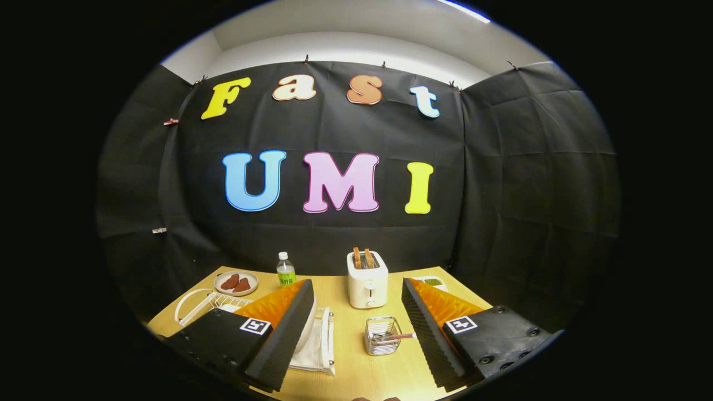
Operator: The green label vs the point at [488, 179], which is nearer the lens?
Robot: green label
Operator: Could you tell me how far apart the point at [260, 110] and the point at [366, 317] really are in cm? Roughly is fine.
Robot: 106
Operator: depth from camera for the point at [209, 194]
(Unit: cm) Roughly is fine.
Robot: 64
